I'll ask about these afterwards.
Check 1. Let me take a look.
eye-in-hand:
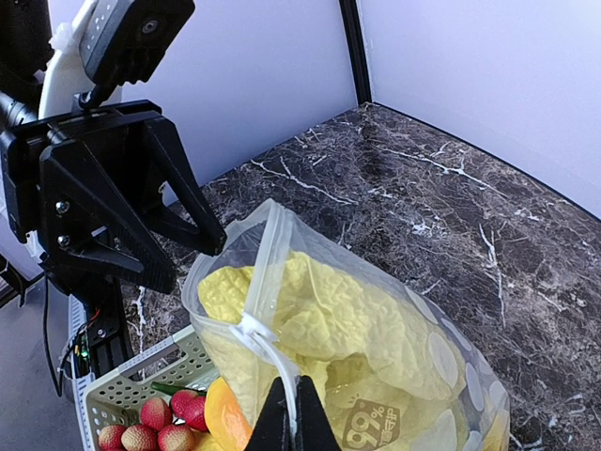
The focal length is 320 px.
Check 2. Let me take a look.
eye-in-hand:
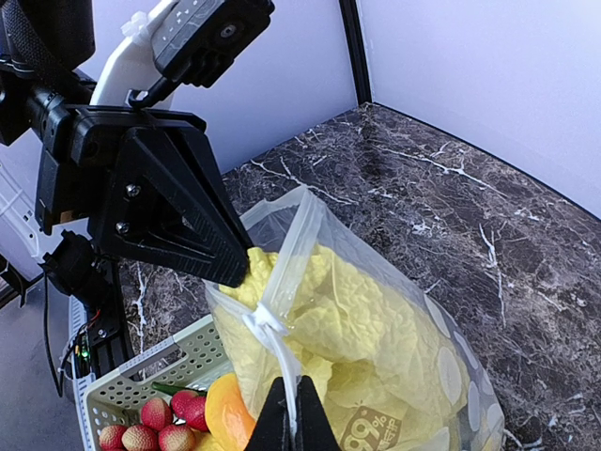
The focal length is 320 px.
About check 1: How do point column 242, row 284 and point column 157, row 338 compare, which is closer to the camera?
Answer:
Point column 242, row 284.
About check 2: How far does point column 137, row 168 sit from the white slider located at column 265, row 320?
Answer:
0.082m.
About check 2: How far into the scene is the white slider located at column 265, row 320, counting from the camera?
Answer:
0.106m.
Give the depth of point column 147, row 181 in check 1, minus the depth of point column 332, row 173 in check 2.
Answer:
-0.432m.
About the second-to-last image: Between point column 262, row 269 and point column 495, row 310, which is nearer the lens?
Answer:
Point column 262, row 269.
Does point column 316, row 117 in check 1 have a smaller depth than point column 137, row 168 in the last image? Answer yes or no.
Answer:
No.
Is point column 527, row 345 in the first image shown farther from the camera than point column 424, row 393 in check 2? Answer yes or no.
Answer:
Yes.
